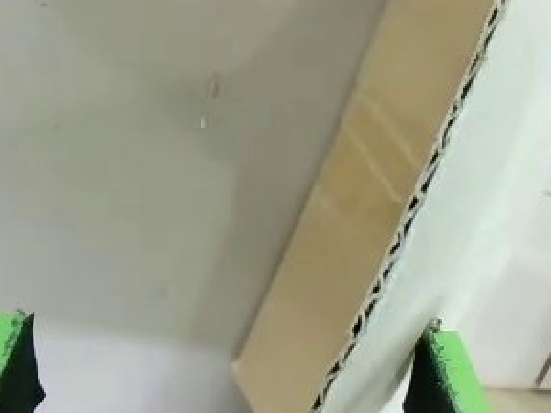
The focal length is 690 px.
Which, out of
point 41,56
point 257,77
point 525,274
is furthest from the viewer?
point 525,274

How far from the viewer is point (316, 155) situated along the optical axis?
29.5 centimetres

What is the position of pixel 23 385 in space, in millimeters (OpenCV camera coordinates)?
(-50, 37, 130)

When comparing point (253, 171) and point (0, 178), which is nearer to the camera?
point (0, 178)

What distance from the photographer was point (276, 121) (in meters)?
0.280

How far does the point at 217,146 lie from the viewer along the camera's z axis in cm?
27.4

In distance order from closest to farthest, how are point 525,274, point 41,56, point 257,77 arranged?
1. point 41,56
2. point 257,77
3. point 525,274

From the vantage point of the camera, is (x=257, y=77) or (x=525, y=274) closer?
(x=257, y=77)

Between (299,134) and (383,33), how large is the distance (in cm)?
5.4

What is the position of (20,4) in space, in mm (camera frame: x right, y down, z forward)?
(-87, -70, 221)

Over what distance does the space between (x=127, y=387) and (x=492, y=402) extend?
22.3 centimetres

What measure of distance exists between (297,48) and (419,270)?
0.154 meters

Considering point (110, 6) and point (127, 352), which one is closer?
point (110, 6)

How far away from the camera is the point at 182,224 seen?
28.3 cm

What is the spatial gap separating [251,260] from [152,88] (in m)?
0.091

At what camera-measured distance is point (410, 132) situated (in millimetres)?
247

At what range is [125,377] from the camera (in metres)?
0.305

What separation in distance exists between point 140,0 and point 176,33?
0.061 feet

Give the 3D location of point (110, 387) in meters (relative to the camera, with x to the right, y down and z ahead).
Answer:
(-0.074, 0.083, 0.303)

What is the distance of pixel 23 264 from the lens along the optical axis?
262mm

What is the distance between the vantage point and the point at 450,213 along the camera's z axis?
13.6 cm

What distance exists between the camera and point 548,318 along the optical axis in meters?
0.408

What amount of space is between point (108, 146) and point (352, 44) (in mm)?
107
